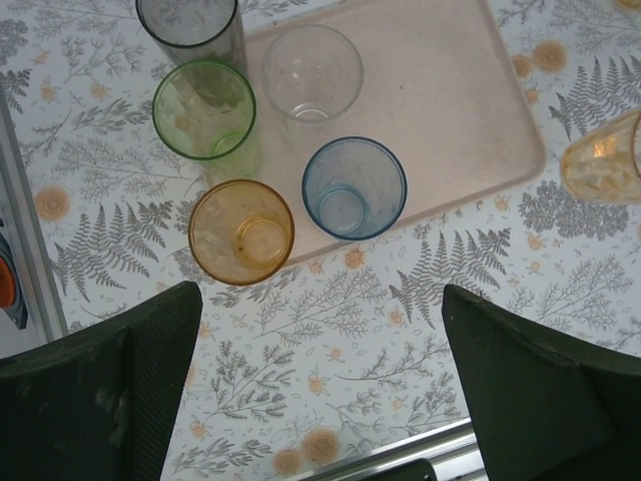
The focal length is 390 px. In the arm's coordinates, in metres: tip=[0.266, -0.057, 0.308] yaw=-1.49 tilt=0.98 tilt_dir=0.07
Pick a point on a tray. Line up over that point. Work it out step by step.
Tray: at (442, 99)
Where the gripper would land: (318, 286)
Offset right in the picture ≈ 0.144 m
Offset up in the picture ≈ 0.219 m
Picture right, in the arm's axes = (cos(yaw), sin(yaw)) = (cos(-1.49), sin(-1.49)) = (0.081, -0.997)
Picture up, in the arm's axes = (-sin(yaw), cos(yaw)) = (0.997, 0.081)
Move = offset right × picture right + offset up × picture up = 0.144 × (0.081, -0.997) + 0.219 × (0.997, 0.081) = (0.230, -0.126) m
New position = tip + move = (0.266, -0.057) + (0.230, -0.126) = (0.496, -0.183) m
Length of the move = √(0.230² + (-0.126)²) = 0.262 m
Lined up before the move (within 0.02 m)? 0.262 ≥ 0.02, so no
